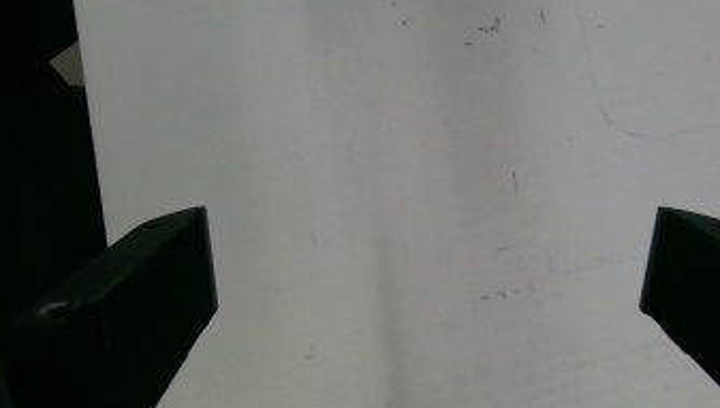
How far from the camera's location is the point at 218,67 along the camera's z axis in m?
0.276

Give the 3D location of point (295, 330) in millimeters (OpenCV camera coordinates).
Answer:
(-36, 72, 270)

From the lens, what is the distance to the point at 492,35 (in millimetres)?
282

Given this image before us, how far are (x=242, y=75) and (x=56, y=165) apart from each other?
18.5 cm

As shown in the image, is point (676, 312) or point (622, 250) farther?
point (622, 250)

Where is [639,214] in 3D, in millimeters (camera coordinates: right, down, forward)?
(174, 7, 279)

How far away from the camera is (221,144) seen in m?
0.274

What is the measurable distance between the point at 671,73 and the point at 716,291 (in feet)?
0.880

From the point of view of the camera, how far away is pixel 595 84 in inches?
11.12

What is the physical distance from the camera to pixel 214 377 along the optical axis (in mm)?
267

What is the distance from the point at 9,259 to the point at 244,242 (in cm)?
19.8

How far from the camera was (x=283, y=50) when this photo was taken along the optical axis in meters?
0.277

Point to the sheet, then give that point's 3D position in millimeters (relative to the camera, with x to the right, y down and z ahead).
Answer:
(415, 208), at (33, 2, 275)

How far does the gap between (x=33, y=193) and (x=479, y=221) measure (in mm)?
319

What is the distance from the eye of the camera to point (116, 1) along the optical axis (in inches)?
10.83

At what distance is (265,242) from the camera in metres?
0.272

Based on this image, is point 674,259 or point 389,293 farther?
point 389,293
